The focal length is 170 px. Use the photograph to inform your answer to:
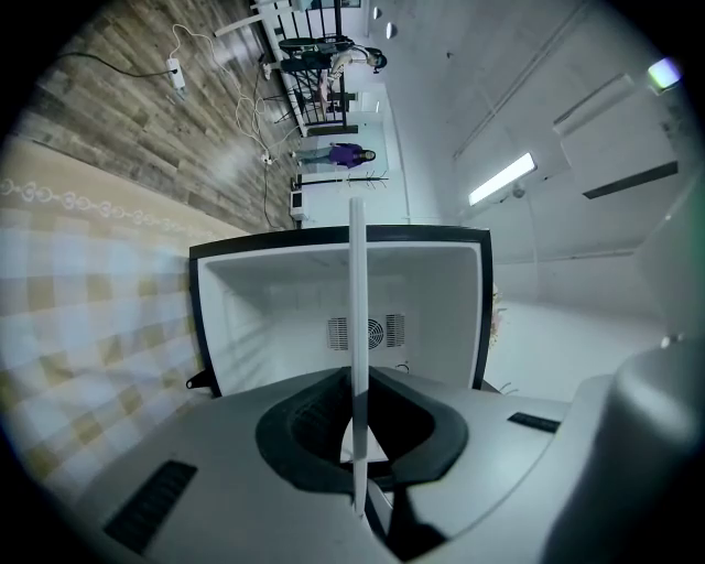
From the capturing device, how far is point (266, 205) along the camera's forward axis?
7.014ft

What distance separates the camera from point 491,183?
6.231 ft

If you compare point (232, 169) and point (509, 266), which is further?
point (509, 266)

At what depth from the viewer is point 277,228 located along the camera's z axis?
2.499 m

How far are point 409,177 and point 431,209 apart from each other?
2.914ft

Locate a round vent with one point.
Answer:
(375,332)

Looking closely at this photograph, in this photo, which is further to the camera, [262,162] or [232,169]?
[262,162]

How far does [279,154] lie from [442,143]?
3.916 meters

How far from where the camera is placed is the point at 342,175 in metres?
3.293

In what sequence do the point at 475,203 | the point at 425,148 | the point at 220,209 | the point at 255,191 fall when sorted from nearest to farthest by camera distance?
1. the point at 220,209
2. the point at 255,191
3. the point at 475,203
4. the point at 425,148

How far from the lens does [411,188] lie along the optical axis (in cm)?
331.4

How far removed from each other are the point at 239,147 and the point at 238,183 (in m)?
0.460

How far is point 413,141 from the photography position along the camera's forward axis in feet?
10.726

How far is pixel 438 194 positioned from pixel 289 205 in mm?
3272

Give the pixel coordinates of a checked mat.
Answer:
(88, 331)

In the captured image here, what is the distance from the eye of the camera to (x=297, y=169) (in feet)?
10.940

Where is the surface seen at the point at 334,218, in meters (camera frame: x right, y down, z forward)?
(-0.431, -1.343, 3.348)

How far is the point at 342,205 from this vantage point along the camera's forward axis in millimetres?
3338

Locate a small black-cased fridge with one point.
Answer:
(275, 286)

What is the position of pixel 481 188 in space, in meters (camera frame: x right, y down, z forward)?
(2.135, -1.574, 2.171)
